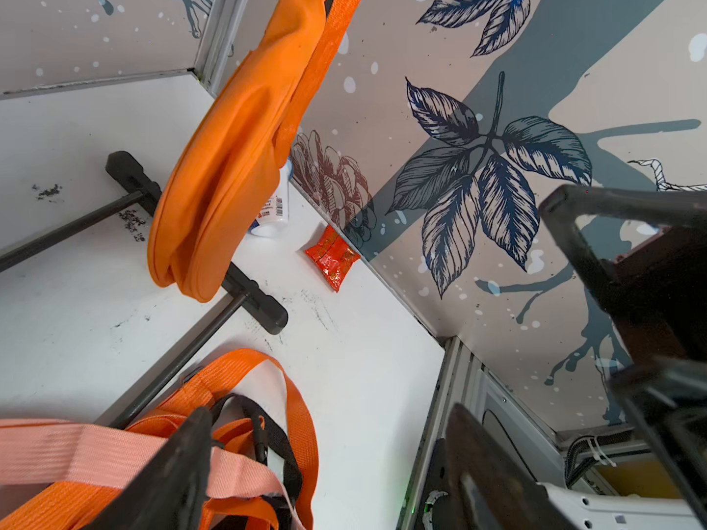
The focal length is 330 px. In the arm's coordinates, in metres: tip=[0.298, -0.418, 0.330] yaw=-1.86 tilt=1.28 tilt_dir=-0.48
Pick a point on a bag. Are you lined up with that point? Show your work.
Bag: at (226, 175)
Going straight down, the gripper lands at: (139, 515)
Gap right in the picture: about -0.040 m, after correcting for the viewing angle (in raw pixels, the point is right of the landing spot)
Gap up in the picture: about 0.137 m
Picture right, in the arm's axes = (cos(yaw), sin(yaw)) = (cos(-1.86), sin(-1.86)) = (-0.285, -0.958)
Picture up, in the arm's axes = (-sin(yaw), cos(yaw)) = (0.958, -0.285)
Move = gap right * picture right + gap up * picture up = -0.040 * (-0.285, -0.958) + 0.137 * (0.958, -0.285) = (0.143, -0.001) m
New position = tip + move = (0.298, -0.418) + (0.143, -0.001) = (0.441, -0.419) m
Length of the move = sqrt(0.143^2 + (-0.001)^2) = 0.143 m
Lined up (within 0.02 m)? 0.143 >= 0.02, so no
